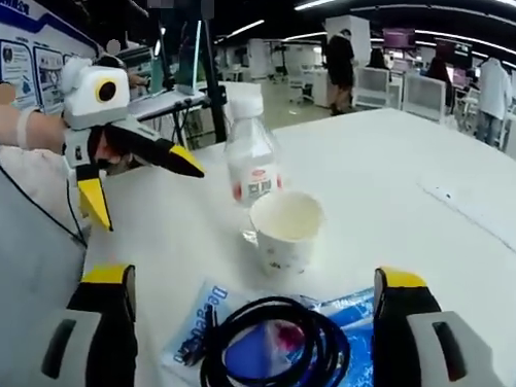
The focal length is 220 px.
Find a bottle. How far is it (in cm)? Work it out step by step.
Position in the image: (252, 166)
Opposite edges: (224, 148), (274, 141)
Apparent size = sqrt((274 - 224)**2 + (148 - 141)**2) = 50 px
Real size ~ 5.1 cm
Depth = focal length * real size / apparent size = 220 * 5.1 / 50 = 22.4 cm
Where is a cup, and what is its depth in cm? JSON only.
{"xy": [285, 226], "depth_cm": 19.4}
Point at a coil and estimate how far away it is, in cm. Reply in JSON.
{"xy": [273, 351], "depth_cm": 12.9}
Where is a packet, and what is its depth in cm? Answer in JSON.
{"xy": [350, 320], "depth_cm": 13.5}
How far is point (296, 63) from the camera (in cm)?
459.0
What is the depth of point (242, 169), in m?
0.21
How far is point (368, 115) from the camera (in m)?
0.74
